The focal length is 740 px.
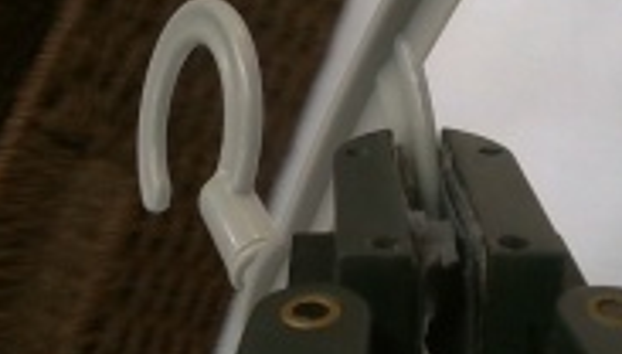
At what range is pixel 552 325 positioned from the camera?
0.070 meters

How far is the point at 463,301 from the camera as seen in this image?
84 millimetres

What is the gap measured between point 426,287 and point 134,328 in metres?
0.238

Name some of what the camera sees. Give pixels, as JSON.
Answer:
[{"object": "hanger", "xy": [409, 110]}]

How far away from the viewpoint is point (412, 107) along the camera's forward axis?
0.350ft

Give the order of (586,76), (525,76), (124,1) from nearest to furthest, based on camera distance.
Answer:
(586,76), (525,76), (124,1)

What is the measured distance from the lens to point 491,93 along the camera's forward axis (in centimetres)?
26.9

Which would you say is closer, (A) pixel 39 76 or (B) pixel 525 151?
(B) pixel 525 151

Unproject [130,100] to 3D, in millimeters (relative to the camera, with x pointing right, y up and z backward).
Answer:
(-70, 30, -295)

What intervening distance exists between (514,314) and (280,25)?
27.5 centimetres

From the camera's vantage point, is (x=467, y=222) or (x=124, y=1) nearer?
(x=467, y=222)

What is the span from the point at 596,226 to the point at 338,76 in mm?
157

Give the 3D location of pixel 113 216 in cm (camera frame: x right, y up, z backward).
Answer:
(-7.6, -1.5, -29.4)

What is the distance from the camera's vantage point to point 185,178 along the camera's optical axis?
0.312 metres

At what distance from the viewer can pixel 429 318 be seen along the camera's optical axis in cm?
8.8

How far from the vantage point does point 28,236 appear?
0.902 ft

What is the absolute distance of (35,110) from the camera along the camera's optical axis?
10.74 inches
